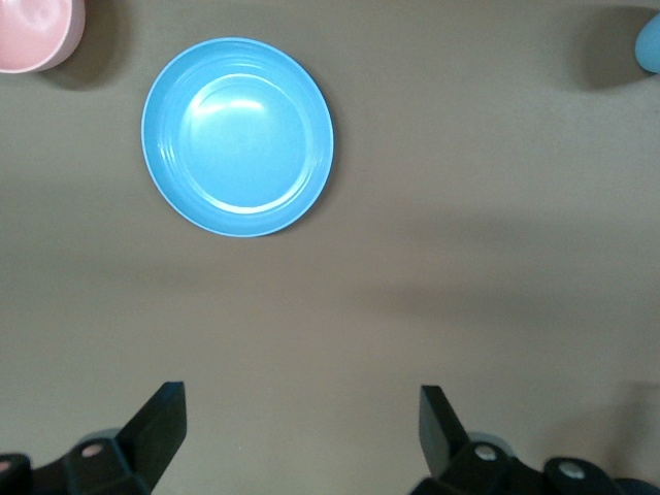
Given 1000 millimetres, is pixel (x=525, y=131) nearer the camera than that? True or false?
True.
In this picture, how far from the camera is pixel (x=483, y=187), in mm?
Pixel (x=483, y=187) lies at roughly 439 millimetres from the camera.
Can you see a blue plate? True or false?
True.
